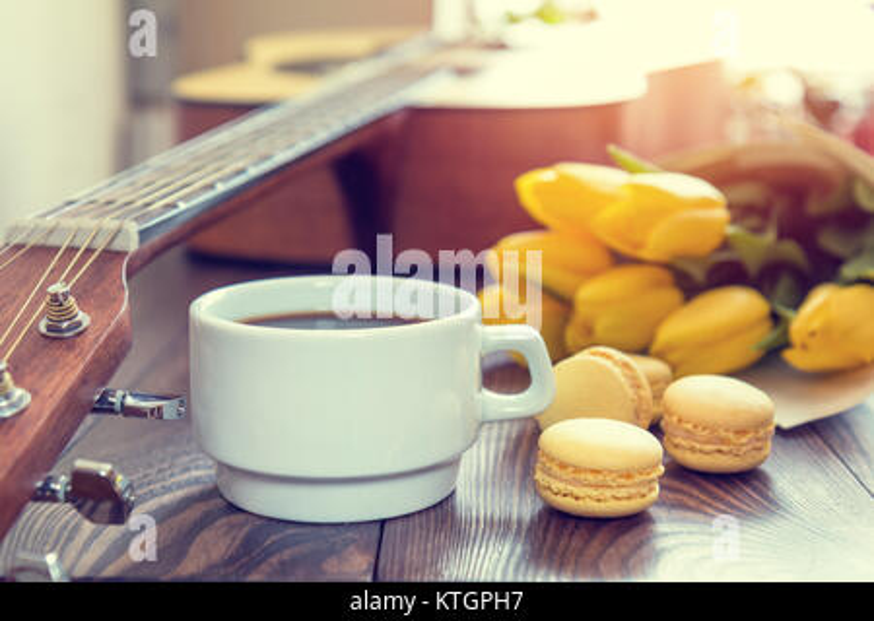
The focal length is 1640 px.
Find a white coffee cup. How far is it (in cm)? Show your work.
Pixel: (346, 396)
Edge pixels: (195, 408), (552, 381)
Span in the image = sqrt((552 - 195)^2 + (408 - 381)^2) = 358 px
Real span: about 10.5 cm
Depth = focal length * real span / span in the image = 1640 * 10.5 / 358 = 48.1 cm
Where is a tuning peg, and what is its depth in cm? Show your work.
Pixel: (90, 491)
Edge pixels: (39, 484), (133, 499)
Span in the image = sqrt((133 - 39)^2 + (499 - 484)^2) = 95 px
Real span: about 2.6 cm
Depth = focal length * real span / span in the image = 1640 * 2.6 / 95 = 44.9 cm
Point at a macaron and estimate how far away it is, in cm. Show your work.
Pixel: (599, 468)
Edge pixels: (537, 464), (663, 472)
Span in the image = sqrt((663 - 537)^2 + (472 - 464)^2) = 126 px
Real span: about 3.8 cm
Depth = focal length * real span / span in the image = 1640 * 3.8 / 126 = 49.5 cm
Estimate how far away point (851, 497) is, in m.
0.522
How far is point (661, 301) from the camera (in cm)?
62.3
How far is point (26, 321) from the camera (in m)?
0.485
